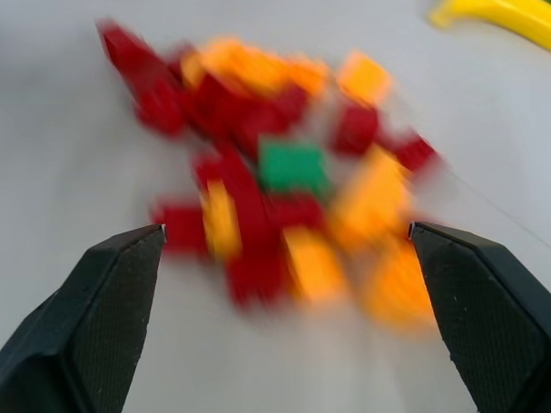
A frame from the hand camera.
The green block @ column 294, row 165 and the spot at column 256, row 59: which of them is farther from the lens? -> spot at column 256, row 59
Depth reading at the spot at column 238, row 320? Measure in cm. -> 18.7
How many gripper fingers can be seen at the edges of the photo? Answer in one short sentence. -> Two gripper fingers can be seen.
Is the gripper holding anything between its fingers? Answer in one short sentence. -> No, the gripper isn't holding anything.
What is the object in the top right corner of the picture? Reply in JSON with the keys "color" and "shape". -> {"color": "yellow", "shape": "long and curved"}
